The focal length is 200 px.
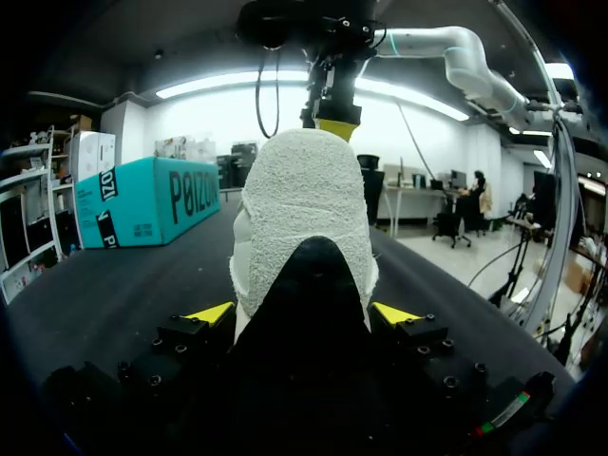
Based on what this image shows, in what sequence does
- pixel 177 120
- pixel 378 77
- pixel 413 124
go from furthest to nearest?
pixel 413 124 → pixel 177 120 → pixel 378 77

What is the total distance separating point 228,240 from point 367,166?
1913 mm

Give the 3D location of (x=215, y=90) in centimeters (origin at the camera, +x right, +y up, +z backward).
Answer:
(-150.1, 240.1, -249.8)

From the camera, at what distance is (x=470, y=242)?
2.272 m

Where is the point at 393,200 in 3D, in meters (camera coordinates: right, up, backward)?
(1.492, 0.542, -3.094)

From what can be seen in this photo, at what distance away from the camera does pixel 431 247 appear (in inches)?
92.36

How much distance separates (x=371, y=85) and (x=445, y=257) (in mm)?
2824

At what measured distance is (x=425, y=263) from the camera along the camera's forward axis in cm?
22.7

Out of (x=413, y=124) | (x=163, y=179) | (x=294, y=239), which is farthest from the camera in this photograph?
(x=413, y=124)

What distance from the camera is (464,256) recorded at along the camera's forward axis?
6.512 ft

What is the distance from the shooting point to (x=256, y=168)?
92 millimetres

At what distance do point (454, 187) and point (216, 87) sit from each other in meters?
4.934

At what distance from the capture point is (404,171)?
3.131 m

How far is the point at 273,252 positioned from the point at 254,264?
1.1 centimetres

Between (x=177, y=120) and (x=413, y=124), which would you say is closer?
(x=177, y=120)

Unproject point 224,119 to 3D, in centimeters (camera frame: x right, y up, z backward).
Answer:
(-128.4, 183.9, -267.2)

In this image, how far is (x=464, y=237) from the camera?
235.9 centimetres

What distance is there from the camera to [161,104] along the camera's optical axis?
2384mm

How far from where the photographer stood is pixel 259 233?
0.286 ft

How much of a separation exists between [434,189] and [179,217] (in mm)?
3722

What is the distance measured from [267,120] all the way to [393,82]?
2172mm

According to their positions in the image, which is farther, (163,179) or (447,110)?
(447,110)

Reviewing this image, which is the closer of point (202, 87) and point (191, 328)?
point (191, 328)
